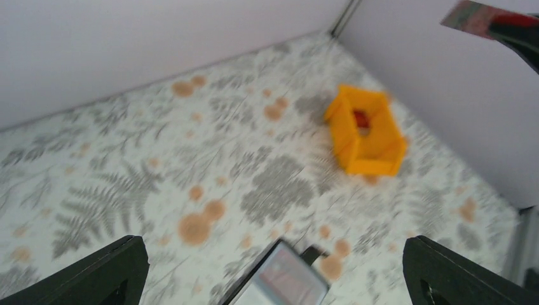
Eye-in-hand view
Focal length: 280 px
Could you tell me whether the orange bin would fit into a gap 6 cm wide? (Y/N)
N
Length of the orange bin, in centimetres?
Probably 18.6 cm.
How far from the red credit card at (x=470, y=17) is the orange bin at (x=375, y=152), in centimetres?
roughly 38.9 cm
